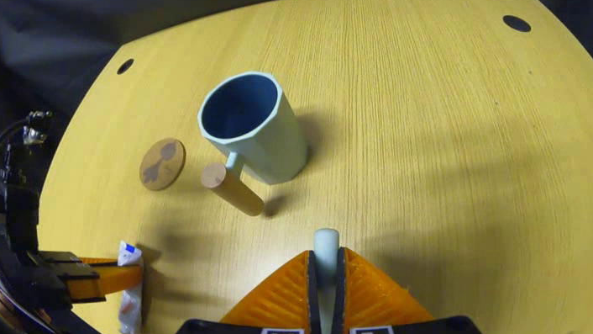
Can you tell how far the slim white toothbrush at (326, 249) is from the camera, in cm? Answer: 14 centimetres
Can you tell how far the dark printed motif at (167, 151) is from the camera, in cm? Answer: 34 centimetres
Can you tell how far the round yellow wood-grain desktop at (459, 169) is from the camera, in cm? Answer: 23 centimetres
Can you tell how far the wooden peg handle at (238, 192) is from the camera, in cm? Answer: 20 centimetres
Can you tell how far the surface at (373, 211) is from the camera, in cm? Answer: 24 centimetres
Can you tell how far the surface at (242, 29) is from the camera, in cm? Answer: 44 centimetres
